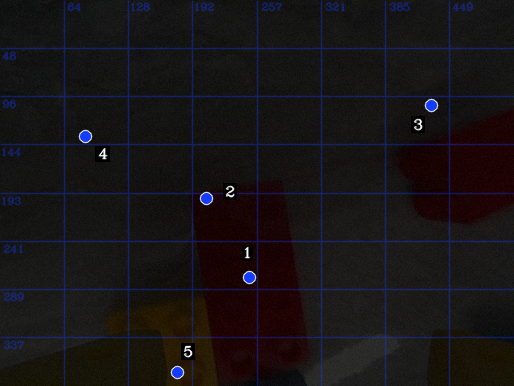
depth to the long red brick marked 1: 165 millimeters
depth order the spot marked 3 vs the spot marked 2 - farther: the spot marked 3
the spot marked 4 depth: 177 millimeters
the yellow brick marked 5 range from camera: 161 millimeters
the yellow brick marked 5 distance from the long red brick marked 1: 37 millimeters
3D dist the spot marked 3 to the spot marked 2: 99 millimeters
